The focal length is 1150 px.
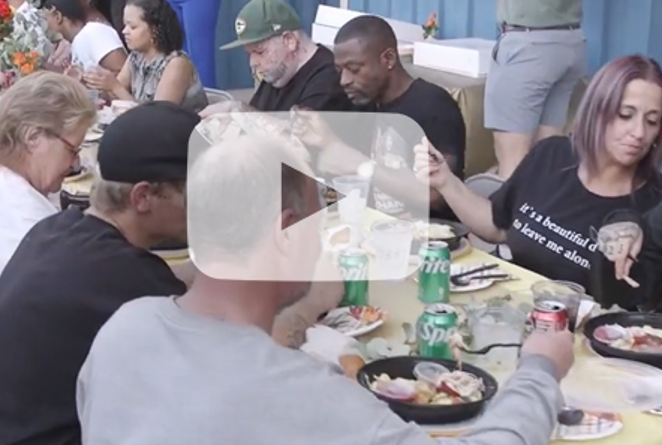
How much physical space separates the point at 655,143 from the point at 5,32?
106 inches

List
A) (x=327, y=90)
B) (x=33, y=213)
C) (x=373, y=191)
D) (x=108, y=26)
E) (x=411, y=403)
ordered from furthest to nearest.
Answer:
(x=108, y=26) → (x=327, y=90) → (x=373, y=191) → (x=33, y=213) → (x=411, y=403)

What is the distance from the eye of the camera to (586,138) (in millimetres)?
2661

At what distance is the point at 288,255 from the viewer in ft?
4.46

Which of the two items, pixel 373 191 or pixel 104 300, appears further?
pixel 373 191

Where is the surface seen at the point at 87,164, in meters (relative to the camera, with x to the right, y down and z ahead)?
(-0.74, -0.18, 3.50)

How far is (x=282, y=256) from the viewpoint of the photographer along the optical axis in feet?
4.43

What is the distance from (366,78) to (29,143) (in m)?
1.31

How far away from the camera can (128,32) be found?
4.49 metres

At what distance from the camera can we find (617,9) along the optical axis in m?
4.98

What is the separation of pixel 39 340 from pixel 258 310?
1.80ft

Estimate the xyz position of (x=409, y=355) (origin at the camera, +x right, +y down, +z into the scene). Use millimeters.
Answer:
(135, 229, 1983)

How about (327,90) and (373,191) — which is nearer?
(373,191)

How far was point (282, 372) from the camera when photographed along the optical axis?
4.18 feet

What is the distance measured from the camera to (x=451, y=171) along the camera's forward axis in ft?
10.6

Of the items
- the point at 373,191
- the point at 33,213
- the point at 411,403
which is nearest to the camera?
the point at 411,403

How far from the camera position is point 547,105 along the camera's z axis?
481cm

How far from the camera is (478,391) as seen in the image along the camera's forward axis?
1.81 m

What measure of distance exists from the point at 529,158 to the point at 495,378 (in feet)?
3.52

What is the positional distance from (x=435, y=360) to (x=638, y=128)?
0.96m

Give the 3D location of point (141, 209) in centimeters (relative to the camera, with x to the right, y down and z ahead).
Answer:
(-30, -2, 181)

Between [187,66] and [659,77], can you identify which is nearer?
[659,77]

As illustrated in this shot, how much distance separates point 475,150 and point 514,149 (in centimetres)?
55
